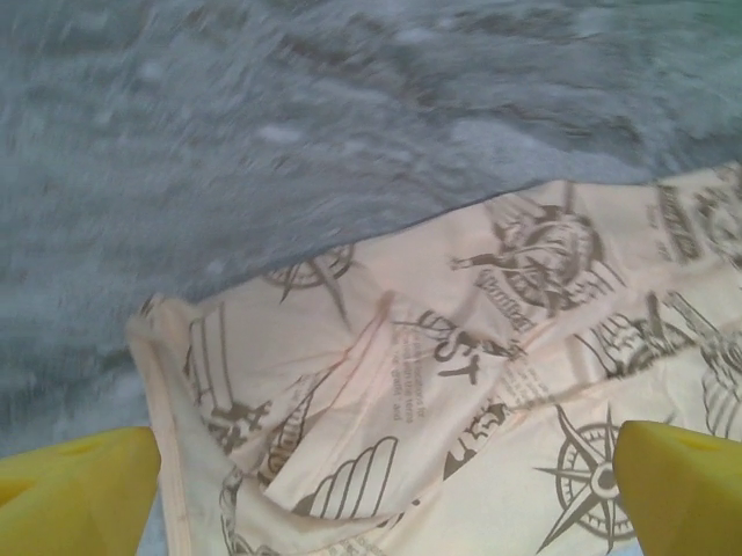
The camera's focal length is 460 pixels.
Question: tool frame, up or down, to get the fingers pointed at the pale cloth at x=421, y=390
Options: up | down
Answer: down

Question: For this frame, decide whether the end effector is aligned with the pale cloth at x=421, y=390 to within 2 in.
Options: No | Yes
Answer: No

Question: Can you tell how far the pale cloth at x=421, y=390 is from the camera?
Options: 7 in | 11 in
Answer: 11 in

